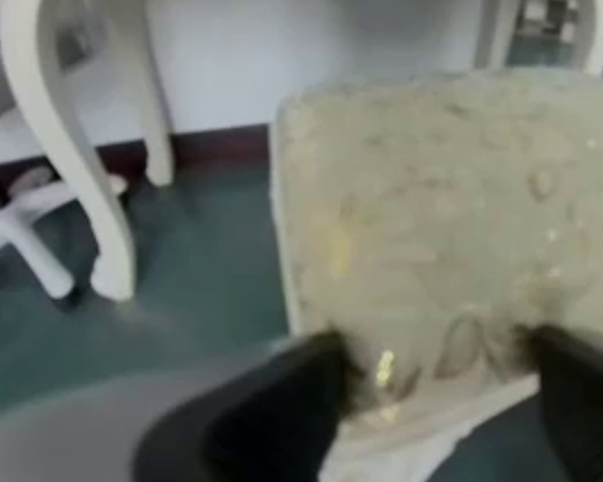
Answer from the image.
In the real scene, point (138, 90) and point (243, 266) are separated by 47.8 cm, point to point.
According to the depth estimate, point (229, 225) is 78.9 cm from the camera.
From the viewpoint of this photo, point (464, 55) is 79.6 cm away.
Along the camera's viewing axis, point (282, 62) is 81.8 cm out.
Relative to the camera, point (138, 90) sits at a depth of 77.5 cm.
